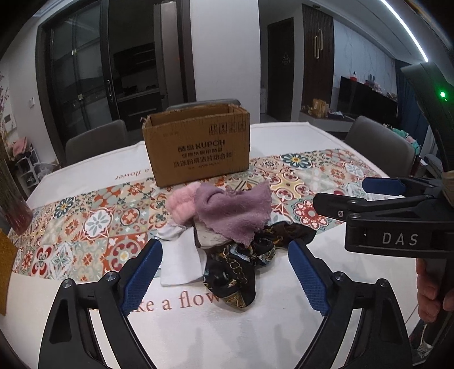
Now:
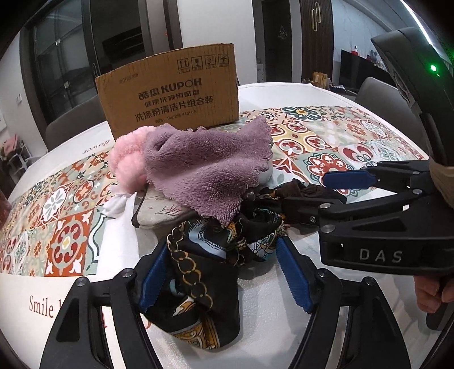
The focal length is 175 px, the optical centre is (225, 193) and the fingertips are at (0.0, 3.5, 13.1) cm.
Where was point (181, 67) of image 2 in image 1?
[211, 131]
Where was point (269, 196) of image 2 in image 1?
[268, 231]
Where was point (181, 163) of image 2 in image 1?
[222, 212]
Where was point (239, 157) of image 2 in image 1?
[254, 211]
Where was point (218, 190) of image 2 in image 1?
[243, 229]
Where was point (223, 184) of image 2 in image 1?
[246, 227]
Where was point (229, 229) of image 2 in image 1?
[250, 249]
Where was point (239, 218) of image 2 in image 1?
[253, 243]
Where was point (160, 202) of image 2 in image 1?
[210, 233]
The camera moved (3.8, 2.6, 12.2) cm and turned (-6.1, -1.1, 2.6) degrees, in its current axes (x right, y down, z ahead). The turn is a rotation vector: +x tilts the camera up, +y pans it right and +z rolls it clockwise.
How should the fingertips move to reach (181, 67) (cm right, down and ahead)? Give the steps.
Match in image 1: (211, 131)
Lens distortion: too large to triangulate
Estimated depth ≈ 20.8 cm
Right of the camera ≈ -6.6 cm
Down from the camera ≈ -18.9 cm
From the fingertips = (right, down, depth) − fingertips = (-6.6, -18.9, 20.8) − (0.0, 3.5, 13.1) = (-6.6, -22.4, 7.7) cm
Would closing now pinch that exact spot? no
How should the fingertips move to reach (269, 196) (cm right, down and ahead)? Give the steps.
Match in image 1: (268, 231)
Lens distortion: too large to triangulate
Estimated depth ≈ 15.6 cm
Right of the camera ≈ 4.1 cm
Down from the camera ≈ 0.3 cm
From the fingertips = (right, down, depth) − fingertips = (4.1, 0.3, 15.6) − (0.0, 3.5, 13.1) = (4.1, -3.2, 2.5) cm
Would closing now pinch that exact spot? no
